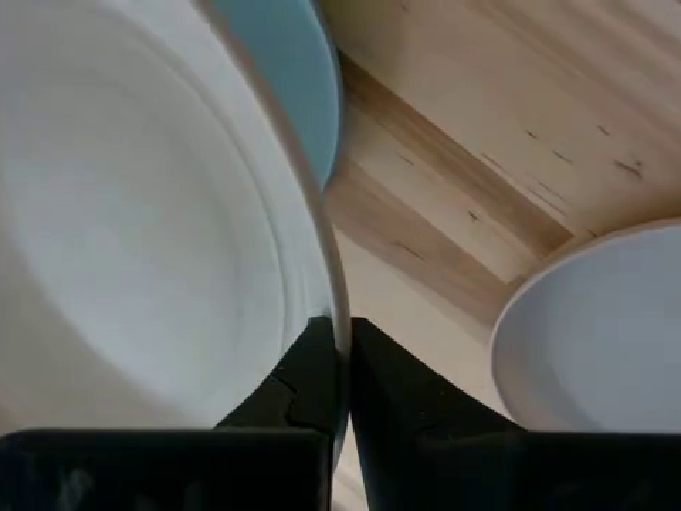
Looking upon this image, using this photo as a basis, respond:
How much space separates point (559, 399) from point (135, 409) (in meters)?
0.241

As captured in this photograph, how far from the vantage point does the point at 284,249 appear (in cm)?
10.7

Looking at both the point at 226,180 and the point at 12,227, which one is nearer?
the point at 226,180

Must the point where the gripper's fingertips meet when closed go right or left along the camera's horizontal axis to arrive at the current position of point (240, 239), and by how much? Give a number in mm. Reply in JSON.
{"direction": "left", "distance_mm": 27}

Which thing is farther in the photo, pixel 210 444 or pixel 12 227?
pixel 12 227

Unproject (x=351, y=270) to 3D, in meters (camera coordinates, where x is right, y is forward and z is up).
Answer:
(0.006, 0.299, -0.010)

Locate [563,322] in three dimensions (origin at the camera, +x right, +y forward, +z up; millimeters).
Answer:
(119, 256, -36)

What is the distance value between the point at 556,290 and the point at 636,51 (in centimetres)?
11.4

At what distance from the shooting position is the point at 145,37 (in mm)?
99

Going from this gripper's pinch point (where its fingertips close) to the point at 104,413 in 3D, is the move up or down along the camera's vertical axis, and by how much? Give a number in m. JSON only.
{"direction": "down", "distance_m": 0.037}

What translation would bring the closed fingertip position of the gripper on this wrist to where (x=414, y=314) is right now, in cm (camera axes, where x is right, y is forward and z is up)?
(4.5, 18.7, -1.7)

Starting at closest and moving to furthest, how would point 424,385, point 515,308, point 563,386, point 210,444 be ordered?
point 210,444 → point 424,385 → point 515,308 → point 563,386

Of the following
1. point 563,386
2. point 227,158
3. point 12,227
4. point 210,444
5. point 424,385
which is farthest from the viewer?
point 563,386

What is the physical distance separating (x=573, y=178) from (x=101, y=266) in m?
0.201

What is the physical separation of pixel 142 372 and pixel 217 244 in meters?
0.065

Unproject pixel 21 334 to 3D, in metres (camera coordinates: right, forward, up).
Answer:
(-0.118, 0.160, -0.029)

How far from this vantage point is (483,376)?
303 millimetres

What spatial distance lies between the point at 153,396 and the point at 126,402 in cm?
1.2

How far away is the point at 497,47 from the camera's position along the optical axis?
0.201m

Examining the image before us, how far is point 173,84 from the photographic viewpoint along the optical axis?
0.103 m

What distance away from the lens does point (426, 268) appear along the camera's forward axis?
27.5cm

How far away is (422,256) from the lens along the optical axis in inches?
10.68

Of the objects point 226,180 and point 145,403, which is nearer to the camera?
point 226,180

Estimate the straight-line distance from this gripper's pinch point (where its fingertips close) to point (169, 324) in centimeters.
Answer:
6.3

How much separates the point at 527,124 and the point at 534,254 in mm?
69

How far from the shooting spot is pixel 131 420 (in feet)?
0.514

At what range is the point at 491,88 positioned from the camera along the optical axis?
0.210 metres
